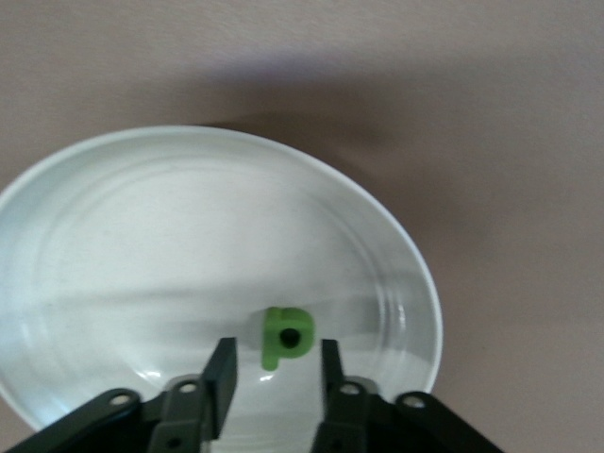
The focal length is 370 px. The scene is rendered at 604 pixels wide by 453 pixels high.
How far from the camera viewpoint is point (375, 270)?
0.511 feet

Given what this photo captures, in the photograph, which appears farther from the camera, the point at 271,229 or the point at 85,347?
the point at 85,347

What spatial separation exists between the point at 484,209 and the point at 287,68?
3.84 inches

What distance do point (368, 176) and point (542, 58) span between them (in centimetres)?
7.3

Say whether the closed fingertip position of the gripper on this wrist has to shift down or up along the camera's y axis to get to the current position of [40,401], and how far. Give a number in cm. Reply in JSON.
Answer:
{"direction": "down", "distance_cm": 2.4}

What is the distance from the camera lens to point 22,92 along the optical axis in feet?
0.449

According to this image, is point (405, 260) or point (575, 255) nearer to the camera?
point (405, 260)

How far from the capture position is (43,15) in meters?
0.126

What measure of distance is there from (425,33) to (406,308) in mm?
105

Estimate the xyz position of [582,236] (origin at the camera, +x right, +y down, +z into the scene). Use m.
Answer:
(0.119, 0.004, 0.155)

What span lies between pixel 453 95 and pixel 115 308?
0.172 m

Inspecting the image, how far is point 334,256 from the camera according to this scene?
15.8 cm

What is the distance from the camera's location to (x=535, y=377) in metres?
0.188

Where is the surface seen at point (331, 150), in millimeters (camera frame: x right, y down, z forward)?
(11, -30, 143)

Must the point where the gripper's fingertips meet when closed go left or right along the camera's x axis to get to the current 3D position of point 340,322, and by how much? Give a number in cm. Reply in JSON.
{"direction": "right", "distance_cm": 2.8}

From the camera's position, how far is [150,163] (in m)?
0.139

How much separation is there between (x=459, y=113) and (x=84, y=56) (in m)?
0.139

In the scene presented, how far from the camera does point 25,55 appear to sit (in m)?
0.131

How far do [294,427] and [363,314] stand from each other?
0.079 meters

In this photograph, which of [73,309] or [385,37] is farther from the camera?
[73,309]

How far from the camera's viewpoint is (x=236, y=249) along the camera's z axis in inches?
6.23

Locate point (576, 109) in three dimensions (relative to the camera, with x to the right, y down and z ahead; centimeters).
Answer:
(10.1, -4.4, 13.5)

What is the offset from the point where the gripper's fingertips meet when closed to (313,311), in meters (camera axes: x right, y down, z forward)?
(0.015, -0.021, 0.006)

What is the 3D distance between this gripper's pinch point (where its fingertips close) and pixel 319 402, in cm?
4.6

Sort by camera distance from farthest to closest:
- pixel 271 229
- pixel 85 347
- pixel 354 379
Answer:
pixel 85 347 → pixel 271 229 → pixel 354 379

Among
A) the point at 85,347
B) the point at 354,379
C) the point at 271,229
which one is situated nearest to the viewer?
the point at 354,379

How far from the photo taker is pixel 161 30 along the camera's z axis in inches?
5.02
